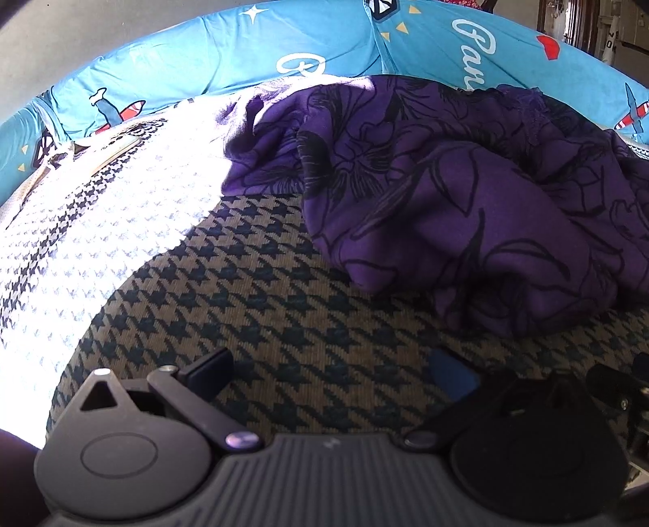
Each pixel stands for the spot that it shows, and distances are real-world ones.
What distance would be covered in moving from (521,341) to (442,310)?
2.20 inches

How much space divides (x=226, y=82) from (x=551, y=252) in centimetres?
50.1

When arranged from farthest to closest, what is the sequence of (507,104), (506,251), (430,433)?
1. (507,104)
2. (506,251)
3. (430,433)

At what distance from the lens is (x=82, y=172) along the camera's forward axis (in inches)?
12.37

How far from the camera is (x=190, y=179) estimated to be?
26.8 centimetres

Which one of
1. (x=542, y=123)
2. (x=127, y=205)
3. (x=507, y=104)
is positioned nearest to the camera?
(x=542, y=123)

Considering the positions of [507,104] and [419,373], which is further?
[507,104]

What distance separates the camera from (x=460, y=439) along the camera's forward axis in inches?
2.17

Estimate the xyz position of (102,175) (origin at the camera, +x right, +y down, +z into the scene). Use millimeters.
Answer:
(-307, -140, 303)

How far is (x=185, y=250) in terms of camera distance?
8.13 inches

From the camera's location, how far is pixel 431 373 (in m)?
0.136

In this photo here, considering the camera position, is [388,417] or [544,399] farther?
[388,417]

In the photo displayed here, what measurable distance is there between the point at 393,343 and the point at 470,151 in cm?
10.3

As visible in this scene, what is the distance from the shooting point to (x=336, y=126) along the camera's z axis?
0.633 feet

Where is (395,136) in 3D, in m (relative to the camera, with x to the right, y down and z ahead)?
(0.042, -0.094, 0.180)

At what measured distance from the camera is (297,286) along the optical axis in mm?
181

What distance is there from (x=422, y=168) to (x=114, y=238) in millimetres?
256

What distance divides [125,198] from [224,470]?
0.318 m

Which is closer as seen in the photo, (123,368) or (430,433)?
(430,433)

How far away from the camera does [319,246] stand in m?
0.193

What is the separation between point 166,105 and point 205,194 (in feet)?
1.058

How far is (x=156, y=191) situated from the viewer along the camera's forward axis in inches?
10.30

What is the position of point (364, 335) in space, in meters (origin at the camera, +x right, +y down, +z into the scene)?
(0.018, 0.030, 0.159)
